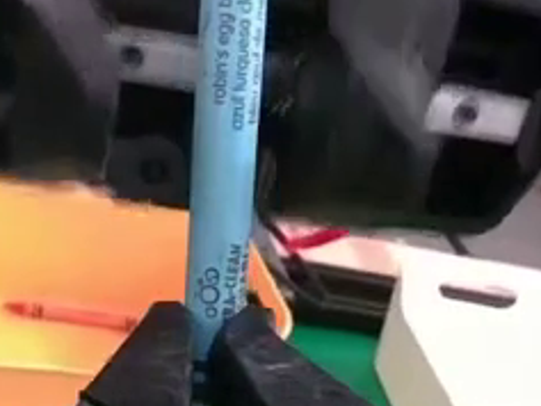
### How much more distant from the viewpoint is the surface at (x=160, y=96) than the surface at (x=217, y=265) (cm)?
6.4 centimeters

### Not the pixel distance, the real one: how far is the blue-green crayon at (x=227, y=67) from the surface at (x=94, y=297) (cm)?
39.5 centimeters

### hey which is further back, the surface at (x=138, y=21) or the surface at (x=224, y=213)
the surface at (x=138, y=21)

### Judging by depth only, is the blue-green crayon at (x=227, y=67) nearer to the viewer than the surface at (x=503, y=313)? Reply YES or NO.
YES

